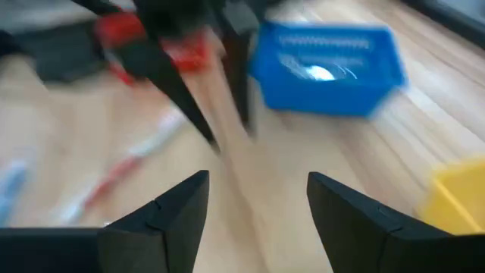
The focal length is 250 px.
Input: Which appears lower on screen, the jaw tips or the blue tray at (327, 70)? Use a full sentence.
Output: The jaw tips are lower in the image.
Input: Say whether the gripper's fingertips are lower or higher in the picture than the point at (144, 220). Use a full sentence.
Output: In the picture, the gripper's fingertips appear higher than the point at (144, 220).
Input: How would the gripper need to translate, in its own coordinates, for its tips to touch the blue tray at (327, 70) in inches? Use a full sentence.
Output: The move that takes the tool tip to the blue tray, in its own frame, is 4.2 inches to the right, 0.9 inches up and 9.8 inches forward.
